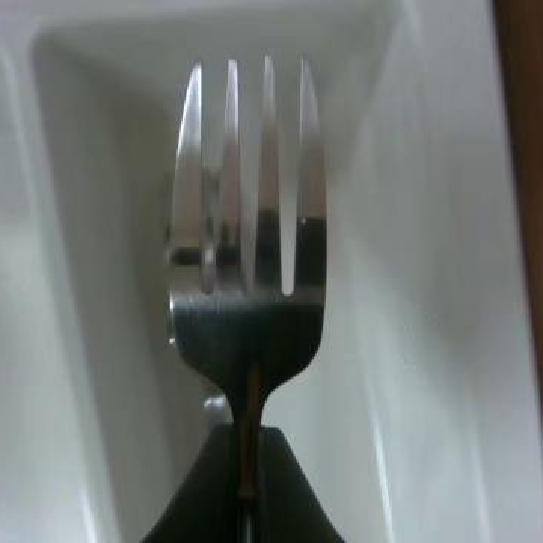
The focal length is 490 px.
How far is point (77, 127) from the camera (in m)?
0.13
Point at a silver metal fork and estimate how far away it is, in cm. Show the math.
Position in the image: (245, 338)
Endpoints: (171, 299), (323, 299)
Size in the image = 323 - 171 = 152 px
Actual size ~ 2.8 cm
Depth = focal length * actual size / size in the image = 490 * 2.8 / 152 = 9.0 cm
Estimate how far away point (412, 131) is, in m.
0.14
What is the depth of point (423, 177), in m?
0.14
